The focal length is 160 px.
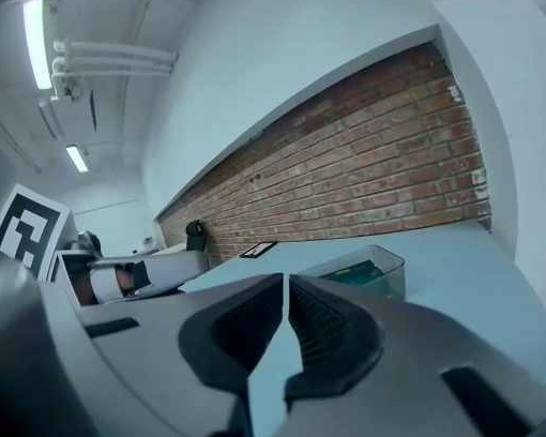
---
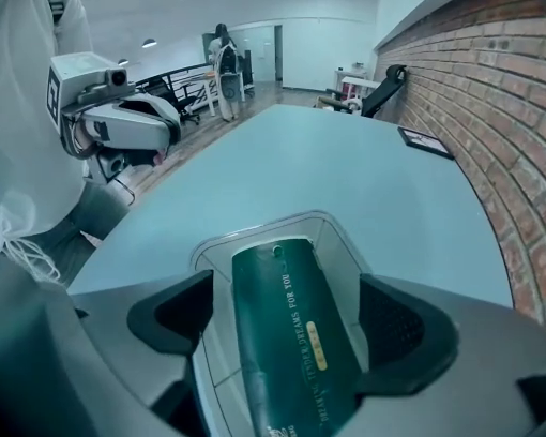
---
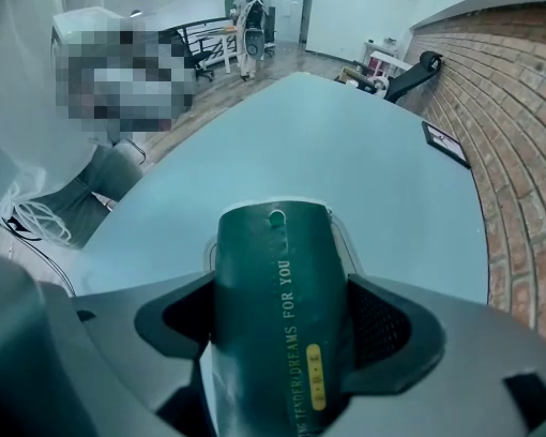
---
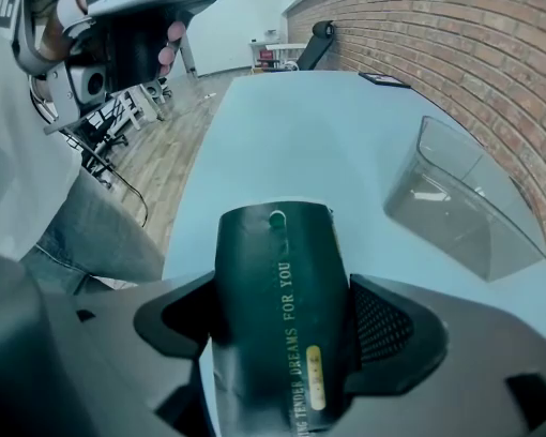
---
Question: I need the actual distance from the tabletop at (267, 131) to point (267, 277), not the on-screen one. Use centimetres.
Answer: 31.1 cm

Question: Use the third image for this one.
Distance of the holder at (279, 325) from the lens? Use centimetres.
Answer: 7.0 cm

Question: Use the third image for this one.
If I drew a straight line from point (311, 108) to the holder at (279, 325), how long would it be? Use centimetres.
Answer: 51.5 cm

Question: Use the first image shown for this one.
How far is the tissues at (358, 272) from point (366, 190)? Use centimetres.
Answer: 42.0 cm

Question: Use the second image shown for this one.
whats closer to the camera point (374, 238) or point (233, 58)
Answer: Point (374, 238)

